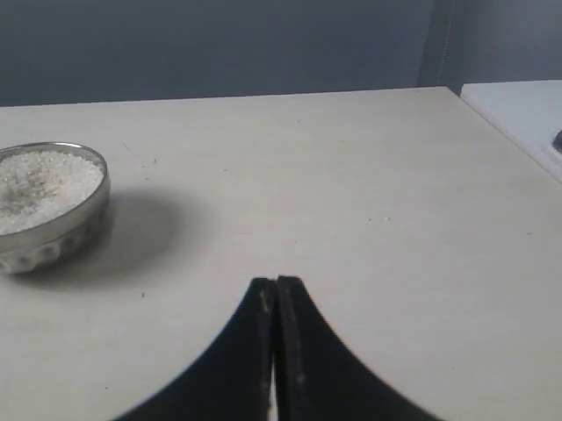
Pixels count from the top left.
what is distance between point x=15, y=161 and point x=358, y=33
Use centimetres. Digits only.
70.0
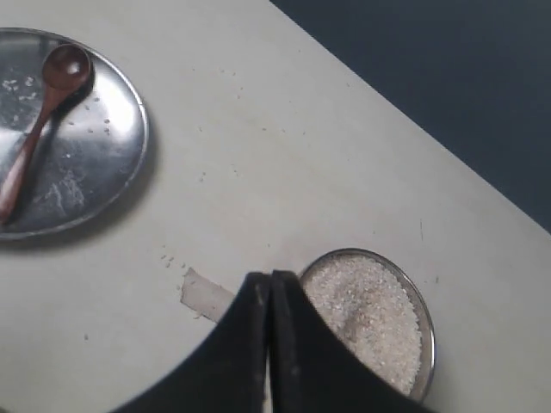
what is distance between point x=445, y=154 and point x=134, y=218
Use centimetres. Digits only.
40.0
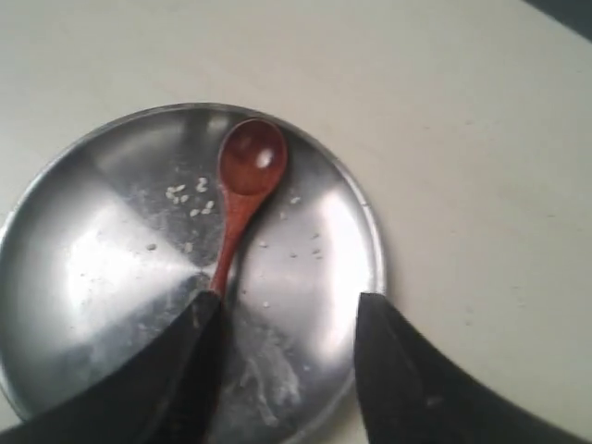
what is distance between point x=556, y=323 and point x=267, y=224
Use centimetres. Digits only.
17.9
